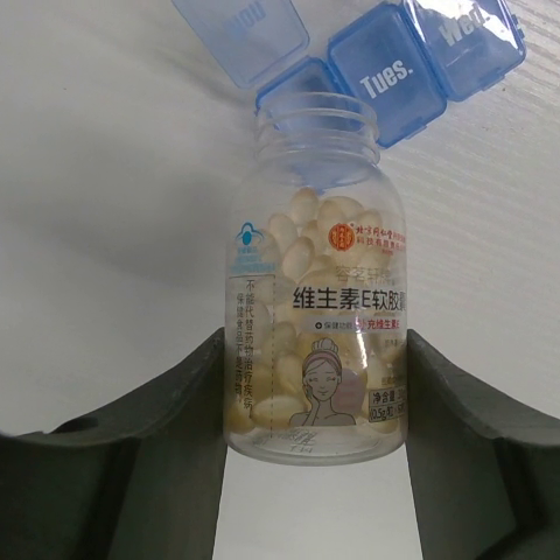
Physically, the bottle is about 9.2 centimetres in length.
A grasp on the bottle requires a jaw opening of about 4.7 centimetres.
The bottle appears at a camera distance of 10.8 centimetres.
